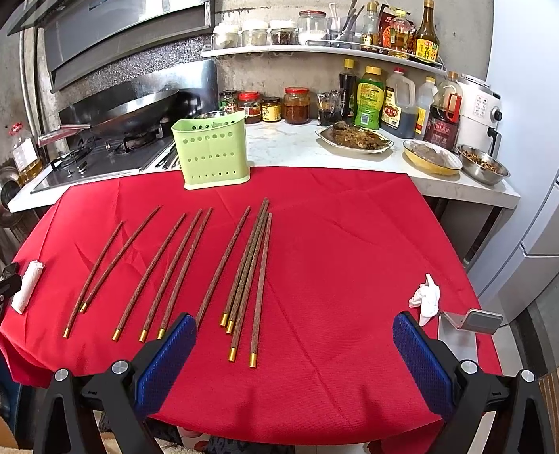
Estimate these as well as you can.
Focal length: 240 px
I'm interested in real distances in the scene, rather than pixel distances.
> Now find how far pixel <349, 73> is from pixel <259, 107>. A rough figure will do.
352 mm.
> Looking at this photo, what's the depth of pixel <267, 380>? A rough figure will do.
217 mm.
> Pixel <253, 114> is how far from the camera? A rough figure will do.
827 mm.
